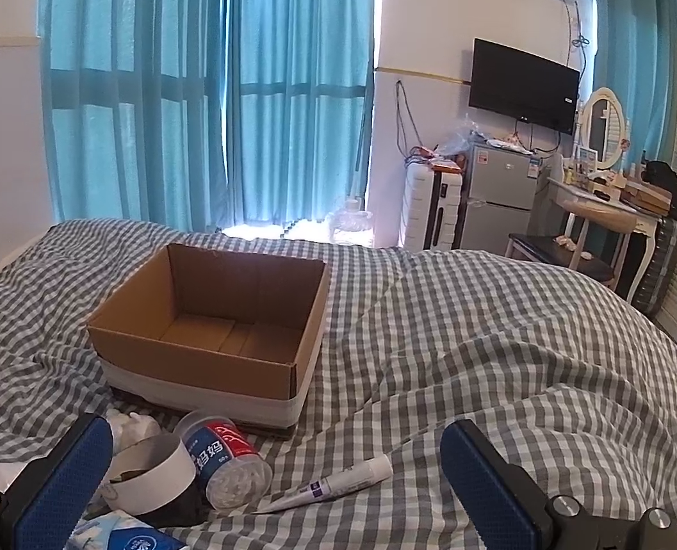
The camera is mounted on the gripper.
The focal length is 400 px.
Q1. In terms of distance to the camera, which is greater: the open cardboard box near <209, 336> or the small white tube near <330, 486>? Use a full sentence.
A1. Of the pair the open cardboard box near <209, 336> and the small white tube near <330, 486>, the one farther out is the open cardboard box.

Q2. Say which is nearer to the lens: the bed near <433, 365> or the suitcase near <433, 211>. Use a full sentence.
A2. Of the bed near <433, 365> and the suitcase near <433, 211>, the shallower in depth is the bed.

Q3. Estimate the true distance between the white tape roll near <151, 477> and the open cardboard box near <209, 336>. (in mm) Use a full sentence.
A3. The open cardboard box near <209, 336> lies at a distance from the white tape roll near <151, 477> of about 278 mm.

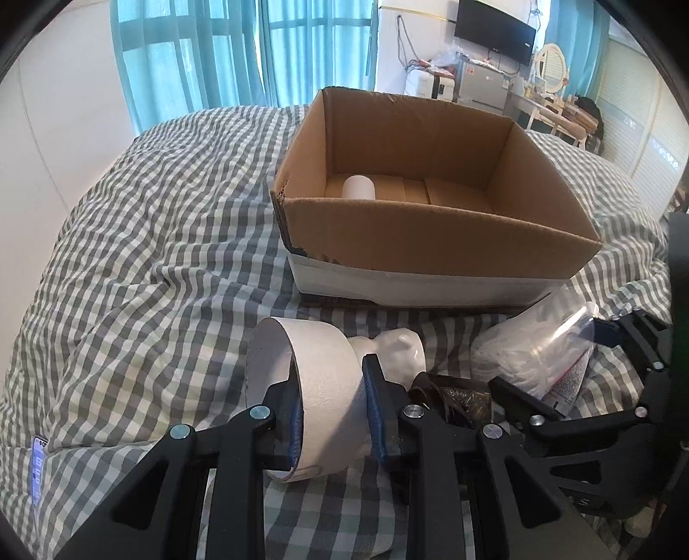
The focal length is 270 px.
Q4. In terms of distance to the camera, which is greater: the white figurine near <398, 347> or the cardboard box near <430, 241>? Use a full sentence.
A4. Of the pair the white figurine near <398, 347> and the cardboard box near <430, 241>, the one farther out is the white figurine.

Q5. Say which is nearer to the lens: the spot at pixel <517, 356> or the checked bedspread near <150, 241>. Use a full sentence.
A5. Of the spot at pixel <517, 356> and the checked bedspread near <150, 241>, the shallower in depth is the spot at pixel <517, 356>.

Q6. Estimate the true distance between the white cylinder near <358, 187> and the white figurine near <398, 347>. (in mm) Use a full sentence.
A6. The white figurine near <398, 347> lies at a distance from the white cylinder near <358, 187> of about 153 mm.

